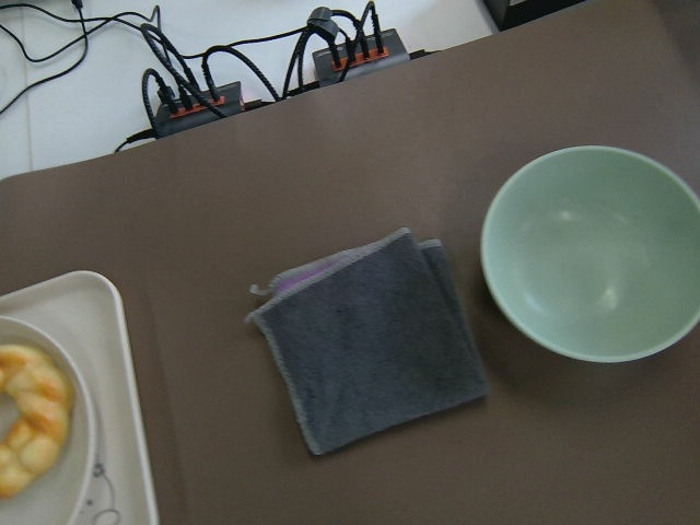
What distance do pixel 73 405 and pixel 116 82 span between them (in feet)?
1.248

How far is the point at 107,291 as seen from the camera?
386mm

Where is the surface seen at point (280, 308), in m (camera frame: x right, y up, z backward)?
(-0.051, -0.035, -0.363)

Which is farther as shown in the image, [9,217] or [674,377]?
[9,217]

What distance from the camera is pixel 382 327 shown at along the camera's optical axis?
1.134 ft

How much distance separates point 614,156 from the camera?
32.5cm

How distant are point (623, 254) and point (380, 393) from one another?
0.187m

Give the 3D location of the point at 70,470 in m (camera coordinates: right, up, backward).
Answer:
(-0.197, -0.147, -0.353)

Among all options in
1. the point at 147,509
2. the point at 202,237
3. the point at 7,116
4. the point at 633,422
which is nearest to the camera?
the point at 633,422

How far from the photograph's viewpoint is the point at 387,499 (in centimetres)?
32.2

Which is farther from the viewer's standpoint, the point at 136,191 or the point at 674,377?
the point at 136,191

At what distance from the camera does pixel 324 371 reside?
0.344 metres

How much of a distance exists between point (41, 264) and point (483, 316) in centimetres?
34.6

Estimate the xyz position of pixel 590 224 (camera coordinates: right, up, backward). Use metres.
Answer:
(0.162, 0.025, -0.344)

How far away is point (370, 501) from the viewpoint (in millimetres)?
323

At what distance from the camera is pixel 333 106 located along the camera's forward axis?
414 mm

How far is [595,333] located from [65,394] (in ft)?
1.217

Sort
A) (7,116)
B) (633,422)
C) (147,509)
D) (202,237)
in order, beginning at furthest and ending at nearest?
1. (7,116)
2. (202,237)
3. (147,509)
4. (633,422)

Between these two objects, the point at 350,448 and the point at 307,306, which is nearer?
the point at 350,448

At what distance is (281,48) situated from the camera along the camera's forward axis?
1.888ft

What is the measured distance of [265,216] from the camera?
0.393 m

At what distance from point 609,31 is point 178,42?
45.7 cm

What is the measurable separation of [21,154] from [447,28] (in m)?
0.497
